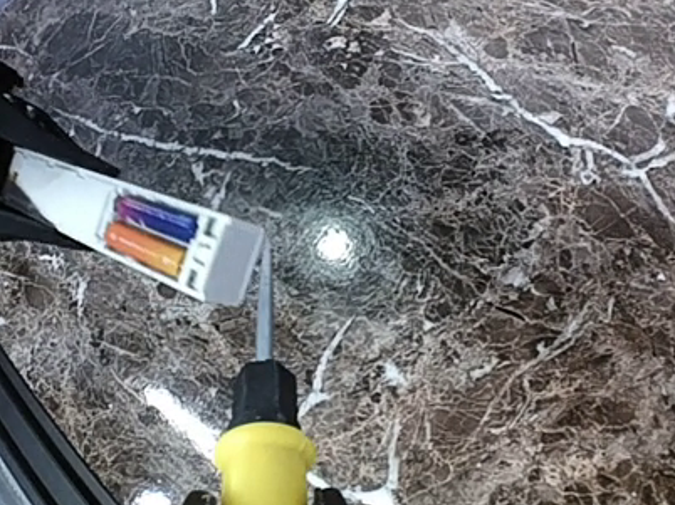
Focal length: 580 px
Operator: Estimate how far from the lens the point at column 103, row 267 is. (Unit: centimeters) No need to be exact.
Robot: 38cm
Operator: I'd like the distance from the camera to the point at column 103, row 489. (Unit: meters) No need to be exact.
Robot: 0.32m
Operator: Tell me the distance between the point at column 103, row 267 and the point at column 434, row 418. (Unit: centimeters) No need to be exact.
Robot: 25cm
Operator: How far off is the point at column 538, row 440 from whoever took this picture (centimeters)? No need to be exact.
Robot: 26cm
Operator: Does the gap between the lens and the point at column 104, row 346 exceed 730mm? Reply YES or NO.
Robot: NO
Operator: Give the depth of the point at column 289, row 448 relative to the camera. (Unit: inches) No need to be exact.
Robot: 4in
